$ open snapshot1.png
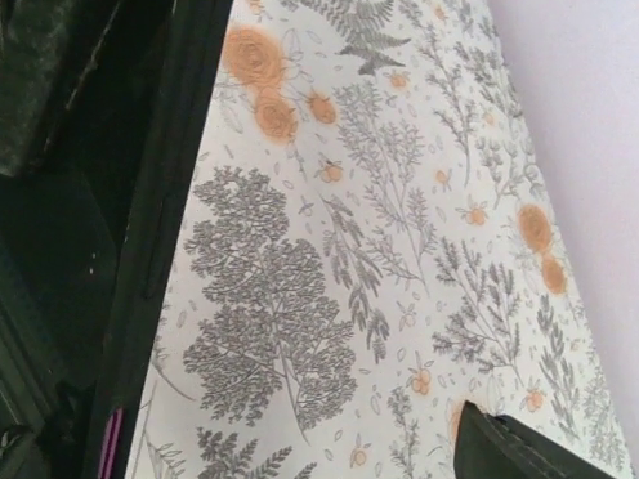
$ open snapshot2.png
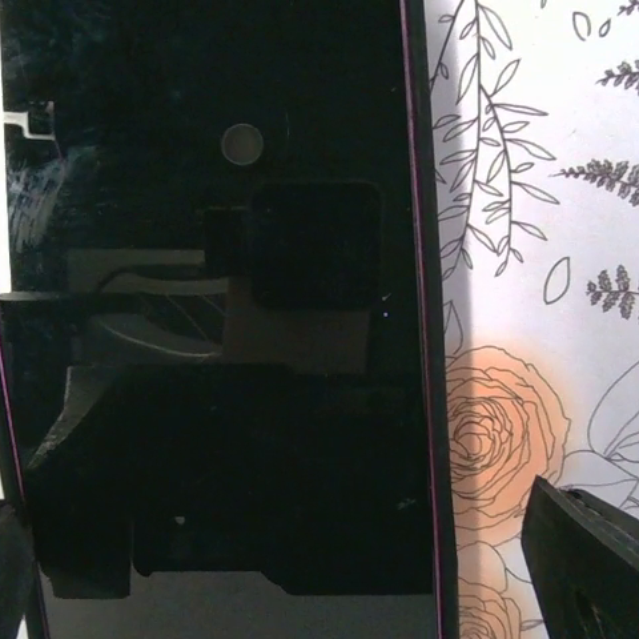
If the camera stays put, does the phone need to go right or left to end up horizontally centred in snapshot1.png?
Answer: right
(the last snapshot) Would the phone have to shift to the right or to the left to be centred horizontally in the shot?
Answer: right
